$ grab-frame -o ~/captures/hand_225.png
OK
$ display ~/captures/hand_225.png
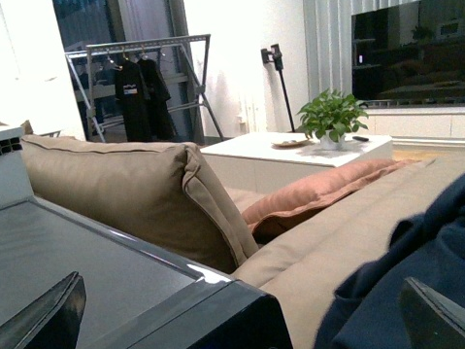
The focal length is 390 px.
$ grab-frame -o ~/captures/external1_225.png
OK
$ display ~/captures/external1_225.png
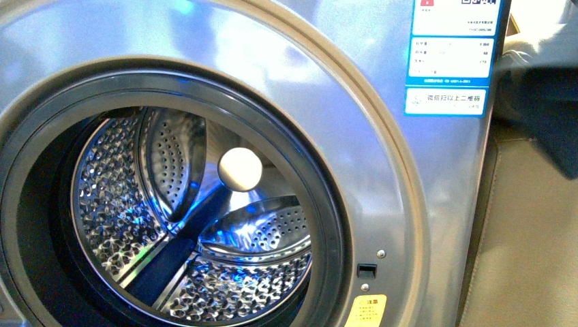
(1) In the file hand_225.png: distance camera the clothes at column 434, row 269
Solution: Approximately 24.3 centimeters.
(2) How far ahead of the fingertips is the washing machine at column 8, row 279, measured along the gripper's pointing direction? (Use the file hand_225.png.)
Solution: Approximately 21.2 centimeters.
